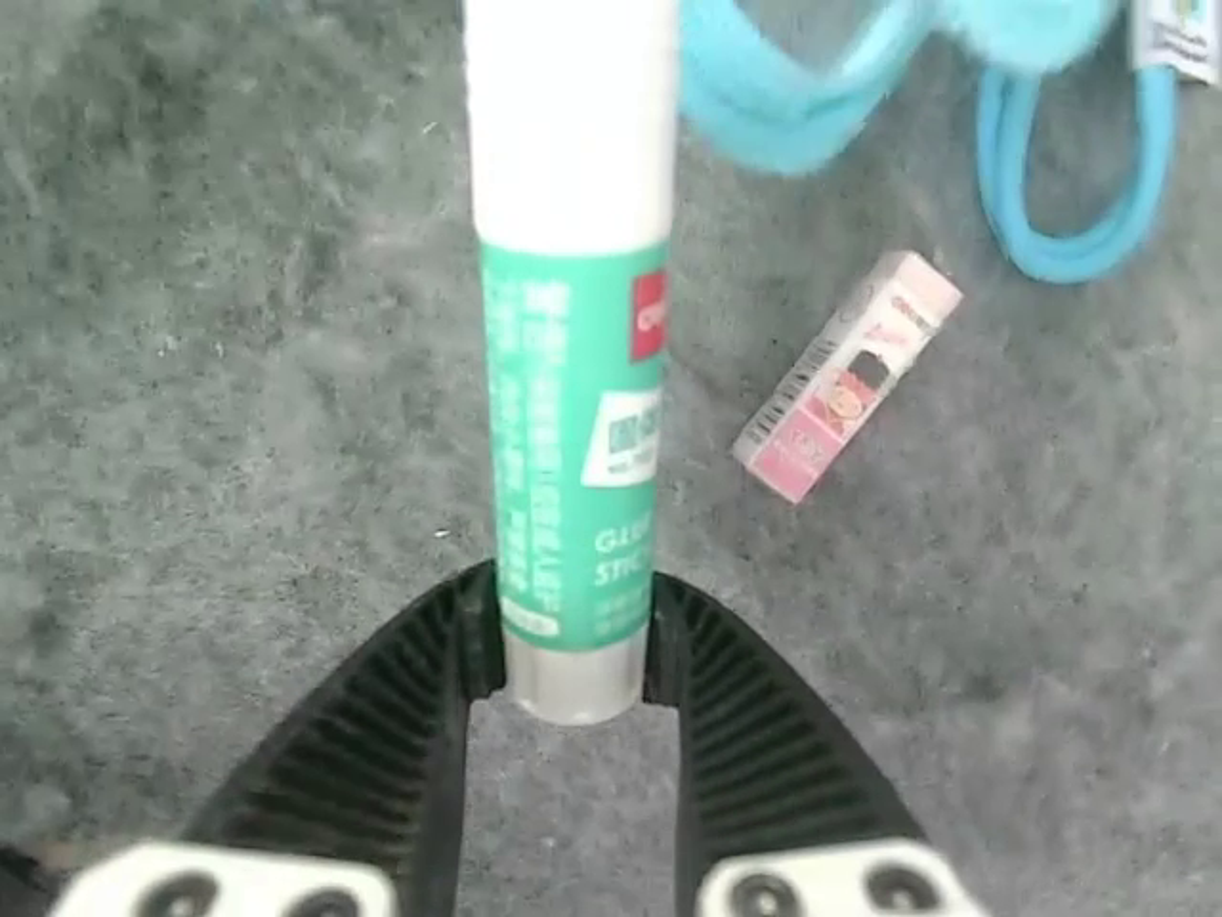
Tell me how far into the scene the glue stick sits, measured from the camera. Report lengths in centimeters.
9.0 cm
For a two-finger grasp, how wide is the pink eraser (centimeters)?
2.1 cm
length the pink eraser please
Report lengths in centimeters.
5.9 cm
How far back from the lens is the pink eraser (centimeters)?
18.8 cm
